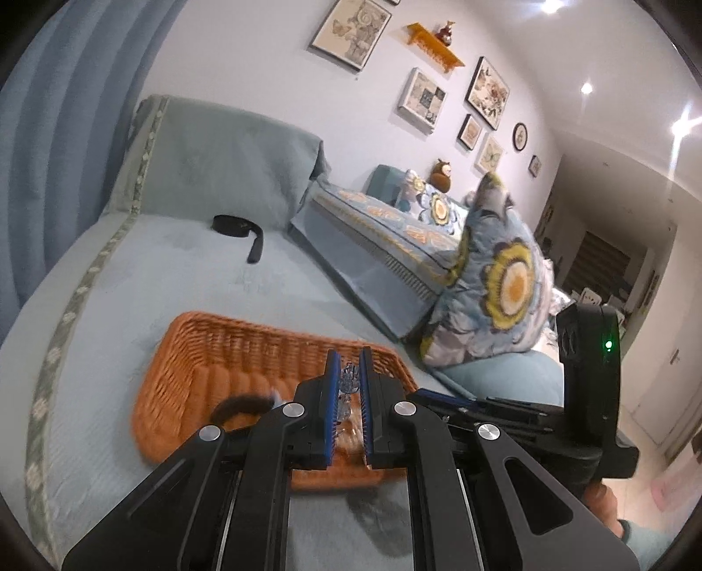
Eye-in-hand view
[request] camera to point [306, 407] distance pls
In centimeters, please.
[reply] From where the picture was taken, point [306, 407] is about 8.2 cm away.
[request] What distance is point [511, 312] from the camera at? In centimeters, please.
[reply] From where the picture was taken, point [511, 312] is about 46.3 cm away.
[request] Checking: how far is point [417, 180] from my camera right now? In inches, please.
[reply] The distance from the camera to point [417, 180] is 48.4 in.
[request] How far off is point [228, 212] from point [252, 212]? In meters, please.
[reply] The distance from point [252, 212] to point [228, 212] is 0.092 m.
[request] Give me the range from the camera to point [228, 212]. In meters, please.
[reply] Point [228, 212] sits 0.896 m from the camera.
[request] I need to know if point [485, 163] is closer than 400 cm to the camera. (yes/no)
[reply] yes
